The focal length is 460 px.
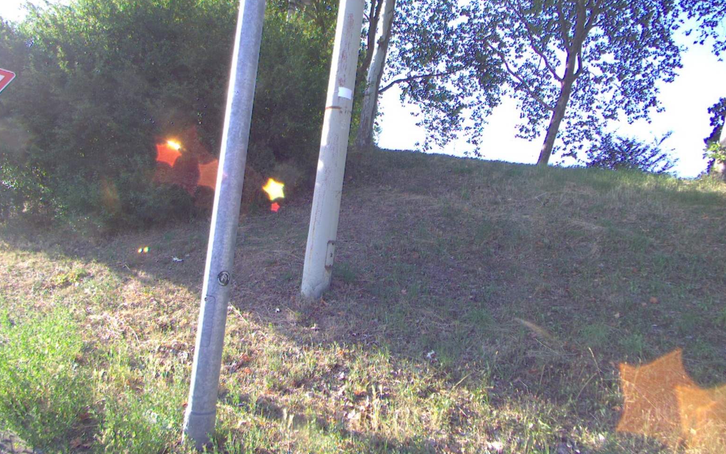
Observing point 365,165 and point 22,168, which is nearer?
point 22,168

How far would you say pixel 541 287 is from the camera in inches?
239

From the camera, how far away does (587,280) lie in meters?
6.36

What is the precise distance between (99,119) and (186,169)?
1711mm

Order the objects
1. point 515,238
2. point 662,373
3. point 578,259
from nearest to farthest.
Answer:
point 662,373, point 578,259, point 515,238

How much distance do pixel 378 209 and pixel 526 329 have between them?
16.1ft

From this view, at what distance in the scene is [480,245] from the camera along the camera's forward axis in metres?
7.48

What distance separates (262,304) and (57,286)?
10.9 feet

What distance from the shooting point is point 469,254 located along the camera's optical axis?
723 centimetres

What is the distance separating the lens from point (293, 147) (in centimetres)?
1038

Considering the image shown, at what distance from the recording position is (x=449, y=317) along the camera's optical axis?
523cm

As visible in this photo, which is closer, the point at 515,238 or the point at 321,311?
the point at 321,311

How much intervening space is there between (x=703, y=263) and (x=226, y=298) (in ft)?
21.7

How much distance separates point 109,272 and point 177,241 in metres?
1.14

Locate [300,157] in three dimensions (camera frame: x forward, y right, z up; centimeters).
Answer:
(1041, -141, 150)

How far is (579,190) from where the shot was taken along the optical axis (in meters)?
10.1

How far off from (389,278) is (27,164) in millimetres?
7935

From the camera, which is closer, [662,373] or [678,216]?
[662,373]

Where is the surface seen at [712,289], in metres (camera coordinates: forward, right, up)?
(6.02, 4.39, -0.77)

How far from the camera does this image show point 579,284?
6.20 m

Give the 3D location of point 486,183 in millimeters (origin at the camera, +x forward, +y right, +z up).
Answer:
(10795, 2817, 935)

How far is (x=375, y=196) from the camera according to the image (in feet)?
33.8

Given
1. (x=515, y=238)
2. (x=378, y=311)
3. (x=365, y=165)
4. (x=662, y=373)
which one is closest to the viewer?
(x=662, y=373)
